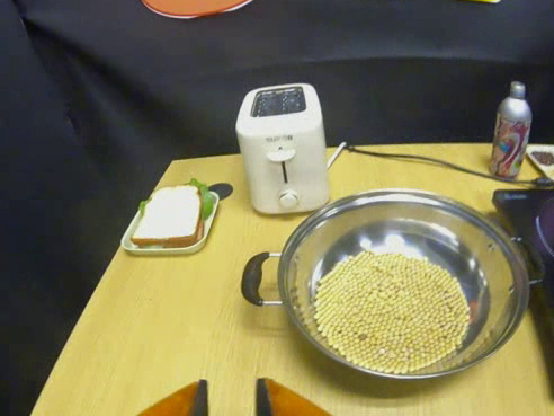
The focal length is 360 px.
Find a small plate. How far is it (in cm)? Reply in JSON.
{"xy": [131, 247], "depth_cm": 53.8}
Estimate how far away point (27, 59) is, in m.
0.600
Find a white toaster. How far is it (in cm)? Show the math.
Pixel: (280, 115)
Opposite edges: (241, 154), (325, 144)
Size in pixels = √((325 − 241)² + (154 − 144)²) = 85 px
Actual size ≈ 11.6 cm
Distance = focal length × actual size / size in pixels = 360 × 11.6 / 85 = 49.1 cm
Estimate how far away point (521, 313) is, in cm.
25.8
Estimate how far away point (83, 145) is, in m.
0.786
